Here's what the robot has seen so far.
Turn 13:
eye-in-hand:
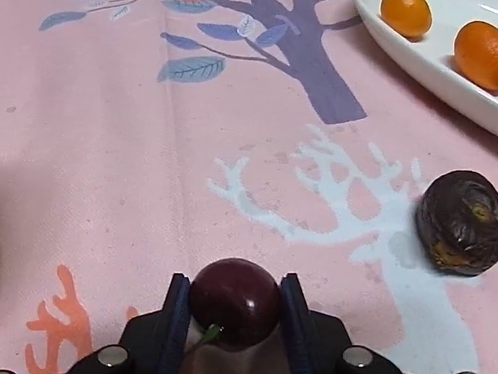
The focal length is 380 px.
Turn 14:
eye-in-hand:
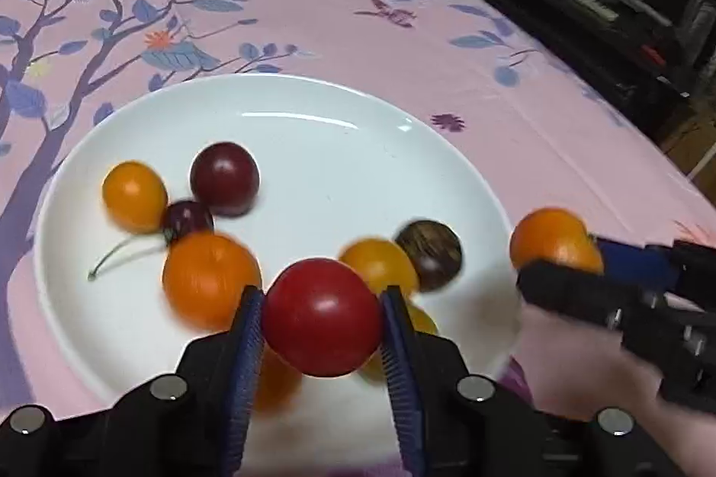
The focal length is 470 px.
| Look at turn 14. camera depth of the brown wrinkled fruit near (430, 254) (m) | 0.243 |
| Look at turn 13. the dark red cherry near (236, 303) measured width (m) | 0.027 |
